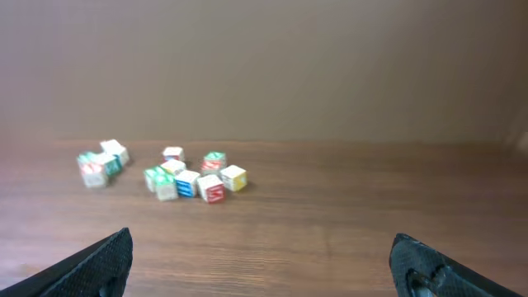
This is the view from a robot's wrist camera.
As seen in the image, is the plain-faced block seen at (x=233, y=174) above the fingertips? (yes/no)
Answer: yes
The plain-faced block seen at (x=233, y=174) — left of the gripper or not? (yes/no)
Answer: yes
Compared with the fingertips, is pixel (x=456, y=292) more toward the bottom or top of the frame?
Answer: bottom
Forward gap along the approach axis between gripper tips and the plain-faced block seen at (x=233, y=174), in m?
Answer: about 0.315 m
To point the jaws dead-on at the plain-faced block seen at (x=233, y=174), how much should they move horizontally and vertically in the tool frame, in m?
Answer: 0.048 m to the left / 0.154 m down
